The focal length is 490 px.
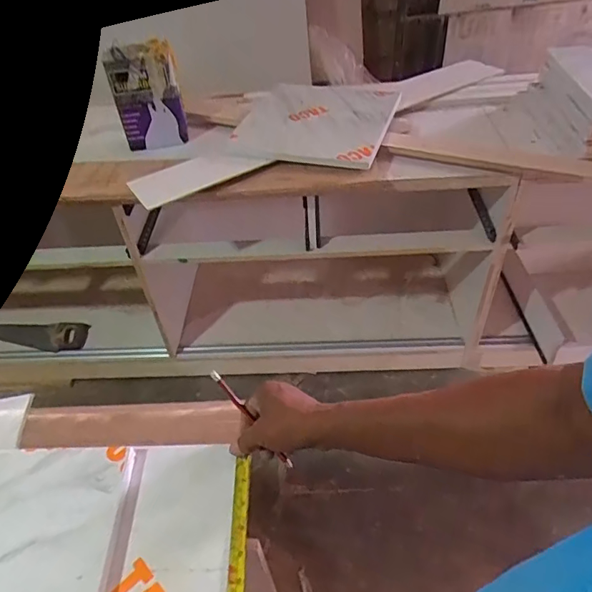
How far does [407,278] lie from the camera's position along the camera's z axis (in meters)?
1.88

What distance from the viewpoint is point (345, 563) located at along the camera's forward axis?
4.101 feet

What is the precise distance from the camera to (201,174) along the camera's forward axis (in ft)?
3.86

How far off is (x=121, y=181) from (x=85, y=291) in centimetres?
92.3

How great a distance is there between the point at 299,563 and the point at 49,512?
0.91 meters

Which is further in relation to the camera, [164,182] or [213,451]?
[164,182]

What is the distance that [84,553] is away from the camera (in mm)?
495

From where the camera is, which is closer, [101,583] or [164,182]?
[101,583]

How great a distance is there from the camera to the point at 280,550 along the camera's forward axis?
1.29 meters

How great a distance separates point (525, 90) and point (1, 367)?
1.99 metres

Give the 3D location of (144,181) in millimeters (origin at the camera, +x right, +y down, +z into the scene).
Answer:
(-349, -263, 1119)

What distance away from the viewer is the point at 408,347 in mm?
1646

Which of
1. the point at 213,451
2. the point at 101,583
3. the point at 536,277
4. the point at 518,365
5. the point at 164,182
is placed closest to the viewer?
the point at 101,583

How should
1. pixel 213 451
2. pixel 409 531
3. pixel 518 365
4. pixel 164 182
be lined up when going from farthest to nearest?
pixel 518 365 → pixel 409 531 → pixel 164 182 → pixel 213 451

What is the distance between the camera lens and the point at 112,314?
6.113 ft

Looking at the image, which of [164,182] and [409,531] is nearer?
[164,182]

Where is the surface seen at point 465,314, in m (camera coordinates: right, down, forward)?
(0.545, 0.061, 1.563)

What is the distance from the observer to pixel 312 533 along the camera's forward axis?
132.4 centimetres

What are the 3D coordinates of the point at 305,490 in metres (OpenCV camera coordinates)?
(0.028, 0.566, 1.416)

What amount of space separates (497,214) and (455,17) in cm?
167.8

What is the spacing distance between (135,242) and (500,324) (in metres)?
1.24

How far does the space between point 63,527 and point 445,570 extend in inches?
40.42

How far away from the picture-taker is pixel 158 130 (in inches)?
55.16
